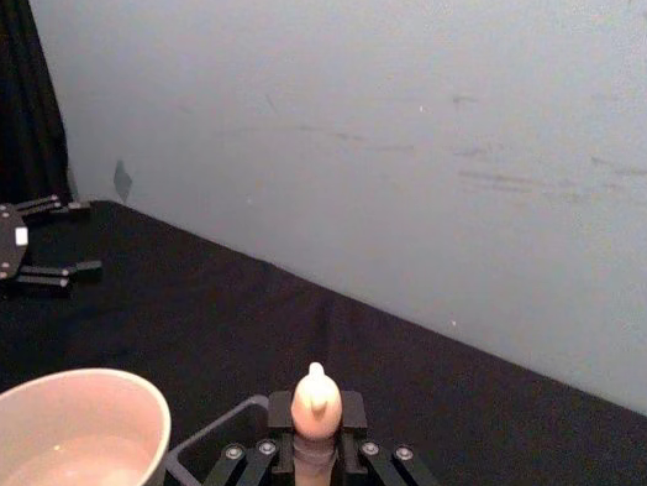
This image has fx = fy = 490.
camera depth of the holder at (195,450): 193 mm
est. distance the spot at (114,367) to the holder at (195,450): 278 mm
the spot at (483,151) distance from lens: 403 mm
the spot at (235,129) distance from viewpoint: 593 mm
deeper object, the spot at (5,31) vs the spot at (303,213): the spot at (5,31)
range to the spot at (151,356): 446 mm
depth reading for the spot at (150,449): 300 mm
